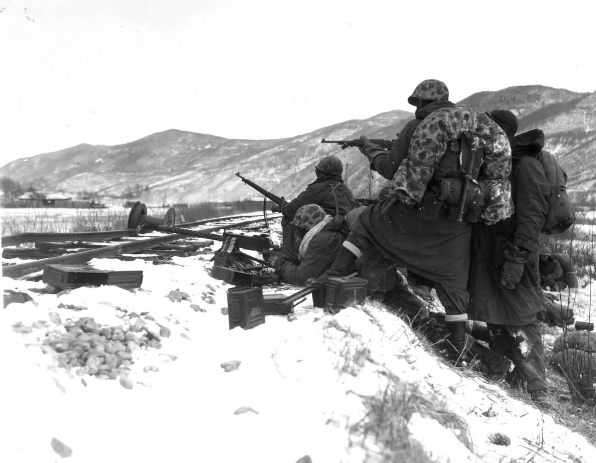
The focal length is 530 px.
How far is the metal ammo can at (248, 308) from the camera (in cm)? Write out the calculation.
Edge pixels: (245, 287), (245, 330)
Physical size: about 24.7 cm
Size in pixels = 330 - 287 = 43 px
Depth = focal length * physical size / size in pixels = 530 * 24.7 / 43 = 304.4 cm
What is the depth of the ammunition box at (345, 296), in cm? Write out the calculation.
Edge pixels: (324, 295), (367, 295)
Physical size: about 28.3 cm
Size in pixels = 367 - 324 = 43 px
Depth = focal length * physical size / size in pixels = 530 * 28.3 / 43 = 348.8 cm
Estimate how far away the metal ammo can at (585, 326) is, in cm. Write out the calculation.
Edge pixels: (574, 325), (594, 327)
Physical size: about 22.3 cm
Size in pixels = sqrt((594 - 574)^2 + (327 - 325)^2) = 20 px
Depth = focal length * physical size / size in pixels = 530 * 22.3 / 20 = 591.0 cm
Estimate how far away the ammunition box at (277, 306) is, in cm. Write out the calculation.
Edge pixels: (263, 306), (294, 306)
Physical size: about 19.8 cm
Size in pixels = 294 - 263 = 31 px
Depth = focal length * physical size / size in pixels = 530 * 19.8 / 31 = 338.5 cm
